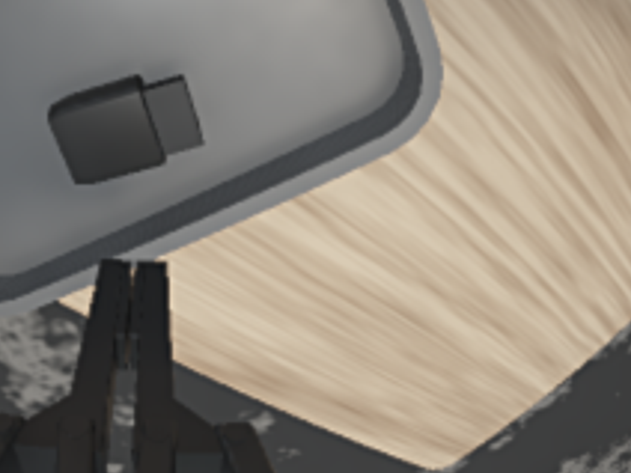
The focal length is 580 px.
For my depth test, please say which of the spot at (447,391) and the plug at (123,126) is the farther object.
The spot at (447,391)
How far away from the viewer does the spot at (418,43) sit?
6.2 inches
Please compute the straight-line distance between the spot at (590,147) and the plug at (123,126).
7.1 inches
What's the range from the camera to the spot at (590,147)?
8.6 inches
